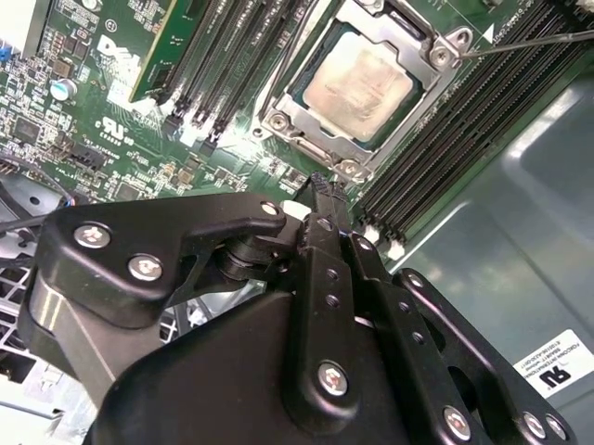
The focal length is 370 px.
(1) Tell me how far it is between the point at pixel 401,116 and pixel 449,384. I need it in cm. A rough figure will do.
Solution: Taking depth into account, the point at pixel 401,116 and pixel 449,384 are 14 cm apart.
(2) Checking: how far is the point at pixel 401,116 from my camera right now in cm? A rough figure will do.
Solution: The point at pixel 401,116 has a depth from the camera of 19 cm.
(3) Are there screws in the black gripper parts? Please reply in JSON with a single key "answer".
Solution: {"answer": "yes"}
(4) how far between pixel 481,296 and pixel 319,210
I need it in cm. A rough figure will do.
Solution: Pixel 481,296 and pixel 319,210 sit about 10 cm from each other.
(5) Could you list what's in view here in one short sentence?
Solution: A black gripper, a green circuit board with a processor and black memory slots, a grey metal panel and a white label are in view.
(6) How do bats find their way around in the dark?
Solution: Many bats make high-pitched calls and listen for the echoes.
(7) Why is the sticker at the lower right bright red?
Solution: It's actually white, with black print.
